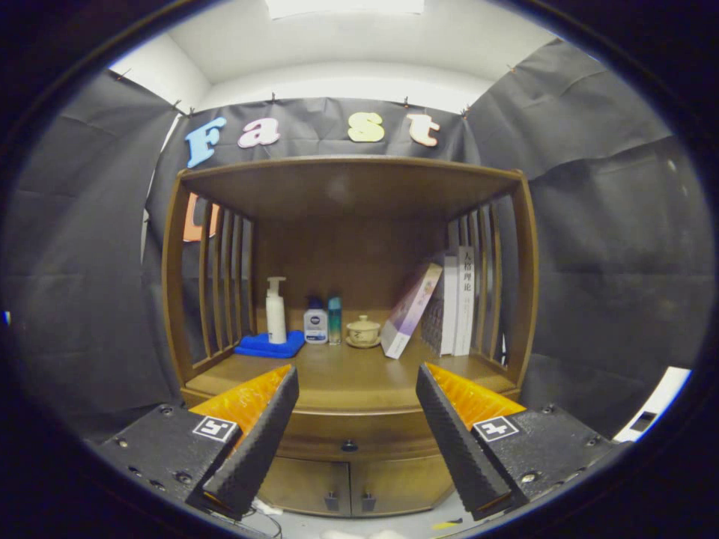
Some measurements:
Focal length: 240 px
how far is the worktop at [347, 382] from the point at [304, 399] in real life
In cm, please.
9.4 cm
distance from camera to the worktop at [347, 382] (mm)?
382 mm
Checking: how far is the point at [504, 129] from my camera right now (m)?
0.825 m
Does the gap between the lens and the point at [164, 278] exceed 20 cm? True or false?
True
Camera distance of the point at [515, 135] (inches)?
30.1 in
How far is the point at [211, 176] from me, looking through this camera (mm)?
295 mm
